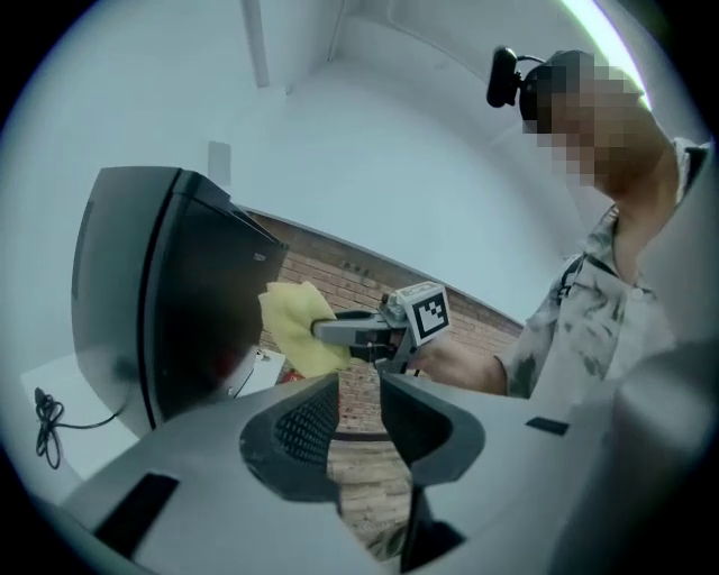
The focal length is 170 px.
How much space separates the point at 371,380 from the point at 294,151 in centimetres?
159.1

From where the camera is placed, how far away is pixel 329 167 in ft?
2.83

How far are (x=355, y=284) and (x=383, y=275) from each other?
205mm

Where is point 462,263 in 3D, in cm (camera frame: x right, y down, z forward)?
(76.8, -19.2, 114.0)

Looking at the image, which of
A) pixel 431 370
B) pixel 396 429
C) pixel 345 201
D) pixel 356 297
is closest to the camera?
pixel 396 429

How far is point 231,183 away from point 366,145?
0.85 metres

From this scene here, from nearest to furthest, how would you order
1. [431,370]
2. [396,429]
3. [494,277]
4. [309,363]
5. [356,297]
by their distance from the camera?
[396,429]
[309,363]
[431,370]
[356,297]
[494,277]

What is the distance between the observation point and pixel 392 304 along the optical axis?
0.819 feet

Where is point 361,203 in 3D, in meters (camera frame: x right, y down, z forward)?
(0.013, -0.495, 0.920)

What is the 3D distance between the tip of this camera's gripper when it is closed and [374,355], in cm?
13.8

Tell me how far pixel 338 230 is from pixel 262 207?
17.30 inches

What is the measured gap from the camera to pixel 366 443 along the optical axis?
1.14 meters

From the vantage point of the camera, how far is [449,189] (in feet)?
3.56

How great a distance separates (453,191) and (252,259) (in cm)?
140.3

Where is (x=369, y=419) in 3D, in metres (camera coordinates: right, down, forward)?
(0.080, 1.040, 1.153)

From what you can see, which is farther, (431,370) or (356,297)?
(356,297)

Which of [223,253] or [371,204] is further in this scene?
[371,204]

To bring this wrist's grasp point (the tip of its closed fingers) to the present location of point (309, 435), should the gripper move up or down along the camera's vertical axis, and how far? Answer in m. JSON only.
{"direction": "down", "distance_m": 0.026}

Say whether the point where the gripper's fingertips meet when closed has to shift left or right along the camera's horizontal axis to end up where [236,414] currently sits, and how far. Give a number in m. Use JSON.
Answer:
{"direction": "left", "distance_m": 0.056}

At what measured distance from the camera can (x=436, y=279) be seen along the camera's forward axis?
1.08 m

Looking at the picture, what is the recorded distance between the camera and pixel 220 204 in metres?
0.17

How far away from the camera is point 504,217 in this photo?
1.29 metres

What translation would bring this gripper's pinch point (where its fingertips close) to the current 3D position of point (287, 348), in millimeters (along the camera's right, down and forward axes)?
(-104, 27, 100)

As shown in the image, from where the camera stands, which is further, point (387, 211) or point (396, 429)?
point (387, 211)

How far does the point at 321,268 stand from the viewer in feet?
3.41

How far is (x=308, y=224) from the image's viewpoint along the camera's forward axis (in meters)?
0.86

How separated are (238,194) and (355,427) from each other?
1.78 meters
